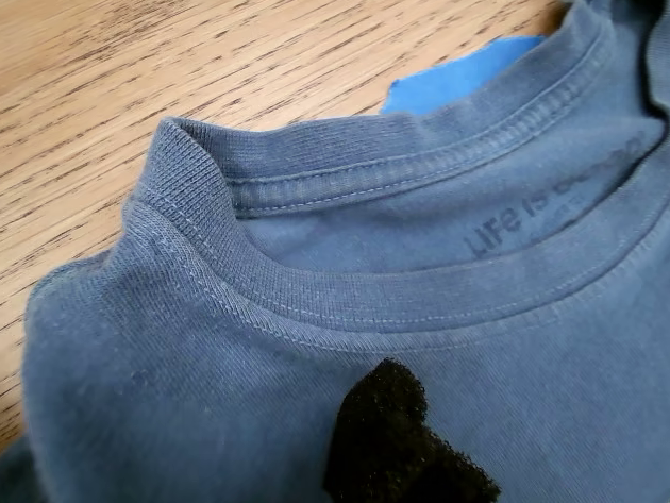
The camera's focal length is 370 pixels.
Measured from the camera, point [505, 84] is 11 centimeters away.
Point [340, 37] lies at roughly 11 centimeters from the camera.
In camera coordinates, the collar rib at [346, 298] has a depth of 9 centimeters.
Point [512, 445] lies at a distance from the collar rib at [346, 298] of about 5 centimeters.
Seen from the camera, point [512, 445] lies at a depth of 9 centimeters.
